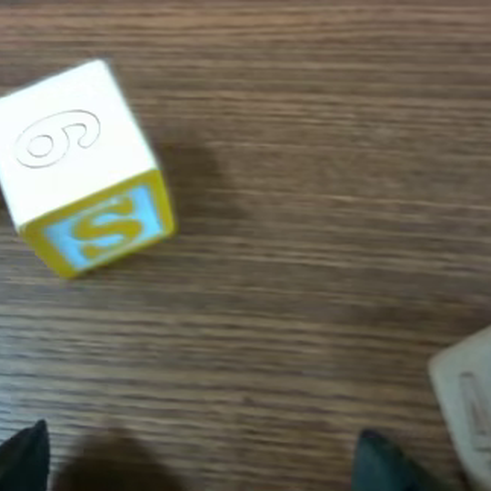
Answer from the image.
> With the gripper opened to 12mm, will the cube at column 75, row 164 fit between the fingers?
No
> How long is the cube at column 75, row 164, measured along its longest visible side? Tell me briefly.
I'd put the cube at column 75, row 164 at 41mm.
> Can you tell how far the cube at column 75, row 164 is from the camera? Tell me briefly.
Depth: 98mm.
